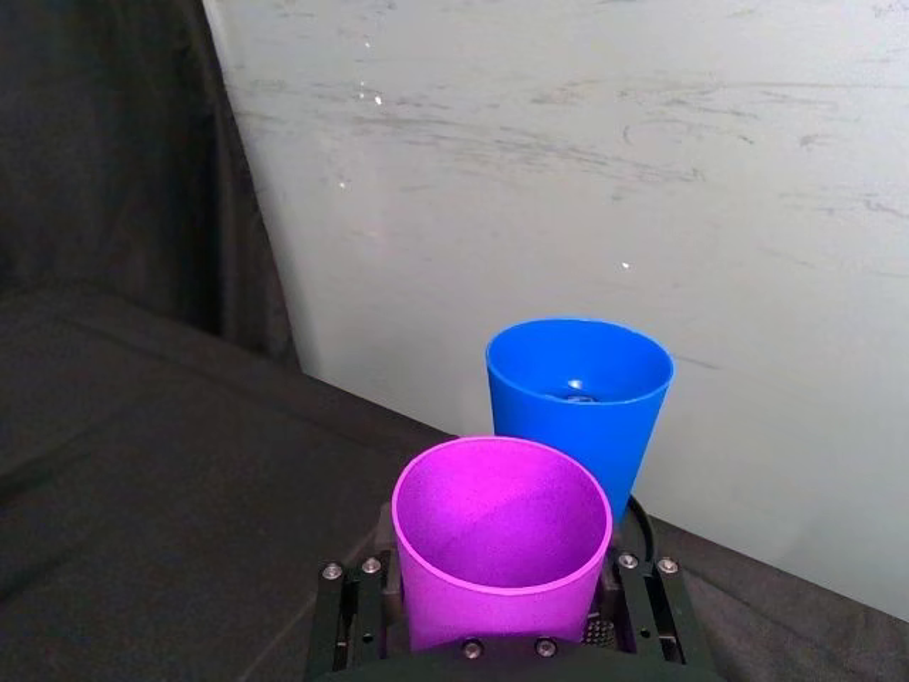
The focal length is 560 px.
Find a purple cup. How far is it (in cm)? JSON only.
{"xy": [503, 522], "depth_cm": 13.9}
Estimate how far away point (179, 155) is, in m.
0.762
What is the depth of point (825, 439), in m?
0.536
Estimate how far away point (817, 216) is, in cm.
45.4
